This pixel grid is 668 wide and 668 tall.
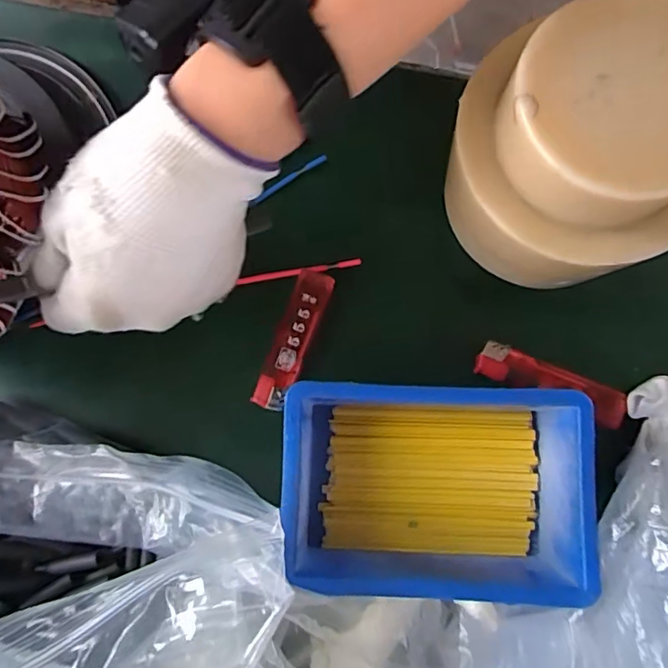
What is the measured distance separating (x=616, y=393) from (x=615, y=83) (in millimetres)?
169

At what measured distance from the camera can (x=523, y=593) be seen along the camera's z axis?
0.247 meters

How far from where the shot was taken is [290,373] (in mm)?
301

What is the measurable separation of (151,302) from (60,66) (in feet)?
0.717

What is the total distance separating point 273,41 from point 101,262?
0.326 ft

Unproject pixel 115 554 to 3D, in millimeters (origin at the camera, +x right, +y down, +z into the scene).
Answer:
(-116, 117, 284)

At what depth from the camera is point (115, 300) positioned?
0.210m

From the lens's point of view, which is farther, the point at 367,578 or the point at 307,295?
the point at 307,295

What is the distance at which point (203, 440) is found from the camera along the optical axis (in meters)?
0.313

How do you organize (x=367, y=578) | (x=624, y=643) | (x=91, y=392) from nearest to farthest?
(x=624, y=643) < (x=367, y=578) < (x=91, y=392)

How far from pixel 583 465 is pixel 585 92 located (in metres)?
0.160

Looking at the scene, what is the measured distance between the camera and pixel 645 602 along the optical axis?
0.672ft

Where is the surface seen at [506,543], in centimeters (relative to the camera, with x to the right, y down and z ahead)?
(9.2, 11.2, 28.6)

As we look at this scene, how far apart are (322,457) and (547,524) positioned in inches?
4.89

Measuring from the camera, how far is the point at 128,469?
27.2cm

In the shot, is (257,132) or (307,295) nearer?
(257,132)

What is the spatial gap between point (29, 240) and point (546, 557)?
32.3 cm

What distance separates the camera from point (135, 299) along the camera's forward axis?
0.213m

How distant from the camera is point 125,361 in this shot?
338mm

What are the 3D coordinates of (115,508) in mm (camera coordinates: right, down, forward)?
(-111, 89, 272)

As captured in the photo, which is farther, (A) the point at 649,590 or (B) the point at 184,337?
(B) the point at 184,337

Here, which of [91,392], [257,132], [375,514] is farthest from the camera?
[91,392]

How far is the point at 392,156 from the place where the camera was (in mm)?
336
